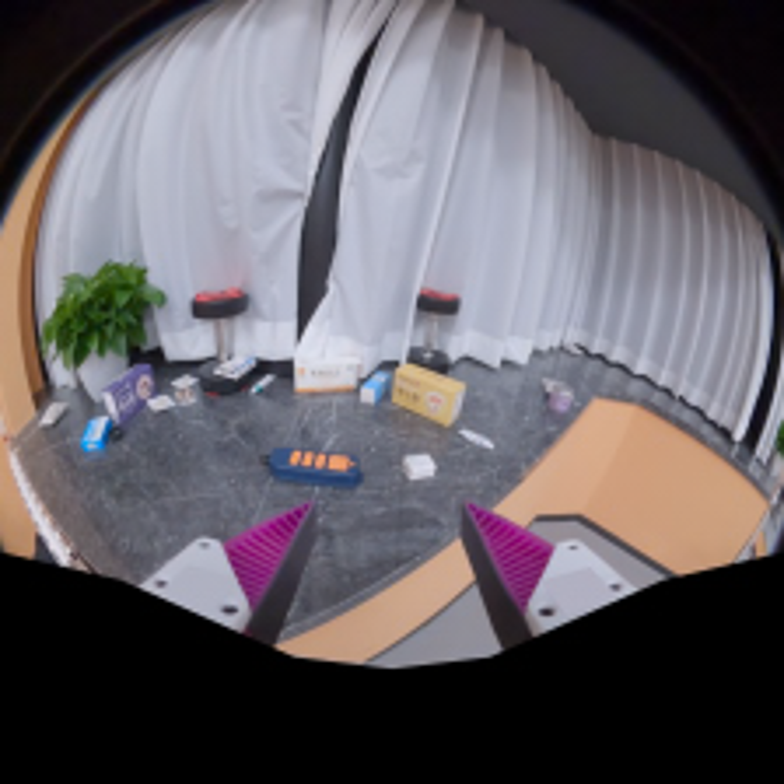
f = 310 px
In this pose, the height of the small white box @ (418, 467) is 2 centimeters.
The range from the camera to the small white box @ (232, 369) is 75 centimeters.
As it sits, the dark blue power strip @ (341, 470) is 3 centimeters tall.
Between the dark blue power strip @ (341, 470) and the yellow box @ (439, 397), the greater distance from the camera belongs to the yellow box.
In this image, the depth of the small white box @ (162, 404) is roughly 65 centimeters.
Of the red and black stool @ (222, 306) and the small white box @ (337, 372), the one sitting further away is the small white box.
